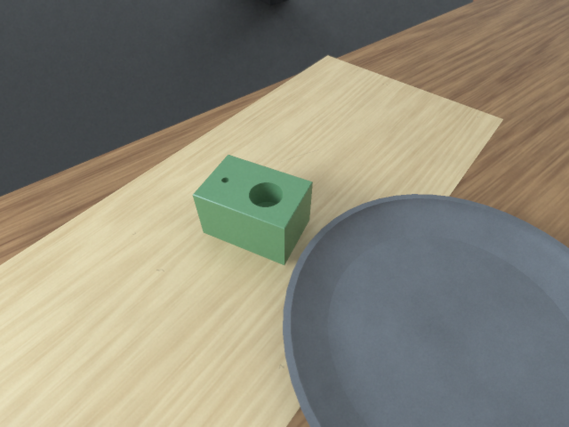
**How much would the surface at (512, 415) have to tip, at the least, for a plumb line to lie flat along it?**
~90 degrees.

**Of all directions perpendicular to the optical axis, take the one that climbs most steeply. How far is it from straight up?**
~50 degrees.

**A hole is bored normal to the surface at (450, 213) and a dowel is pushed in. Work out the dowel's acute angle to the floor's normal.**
~37 degrees.

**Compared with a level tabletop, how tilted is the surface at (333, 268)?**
~23 degrees.

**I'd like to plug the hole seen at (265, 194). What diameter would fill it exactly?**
~1.0 in.

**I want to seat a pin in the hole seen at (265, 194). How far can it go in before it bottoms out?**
~0.8 in.

